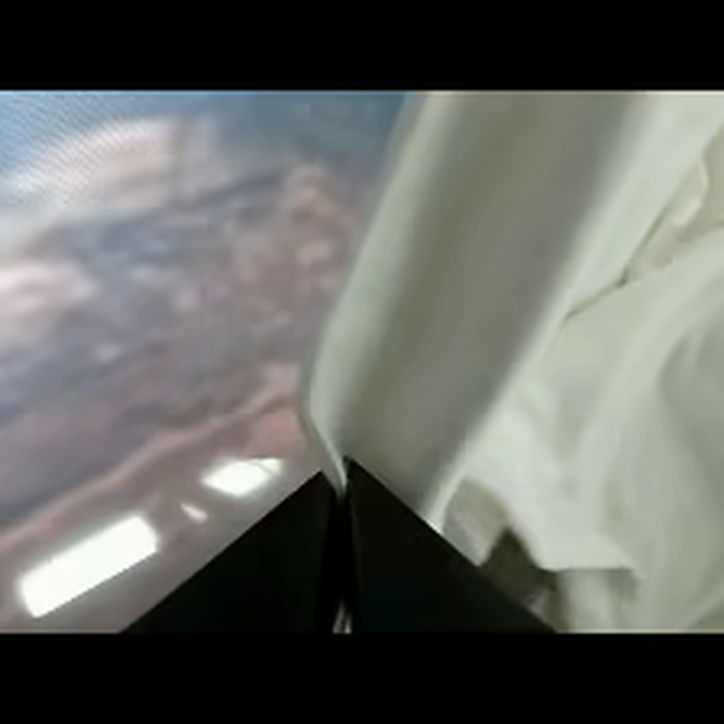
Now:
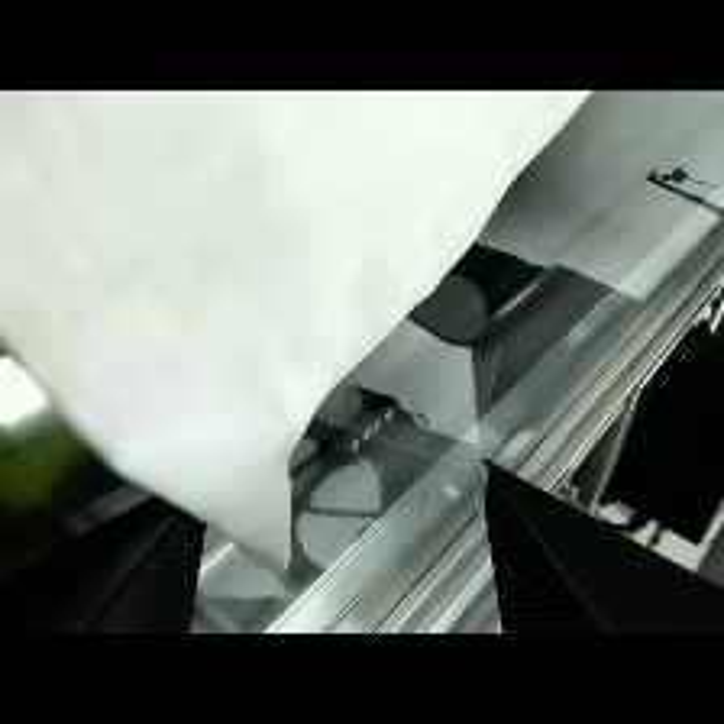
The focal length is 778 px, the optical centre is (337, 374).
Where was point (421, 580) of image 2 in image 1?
out of view
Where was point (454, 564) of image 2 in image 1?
out of view
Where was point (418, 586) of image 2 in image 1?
out of view
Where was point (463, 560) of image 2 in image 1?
out of view
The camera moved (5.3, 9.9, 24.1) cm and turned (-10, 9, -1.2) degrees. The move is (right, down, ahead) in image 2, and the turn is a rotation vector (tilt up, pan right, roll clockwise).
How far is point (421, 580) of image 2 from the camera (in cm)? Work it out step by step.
Match in image 1: out of view, so can't triangulate
Estimated depth ≈ 35.6 cm
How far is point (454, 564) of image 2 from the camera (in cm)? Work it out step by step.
Match in image 1: out of view, so can't triangulate
Estimated depth ≈ 37.6 cm
